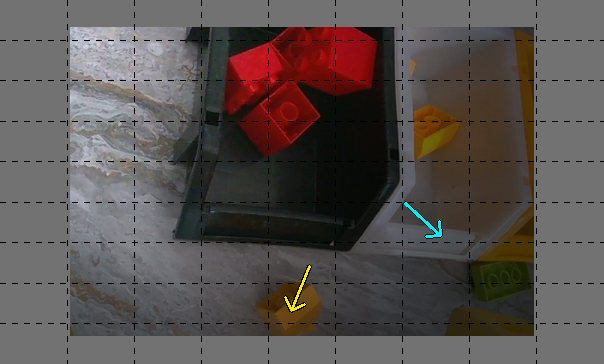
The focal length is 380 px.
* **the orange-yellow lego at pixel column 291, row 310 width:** 39 mm.
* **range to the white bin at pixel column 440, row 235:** 274 mm.
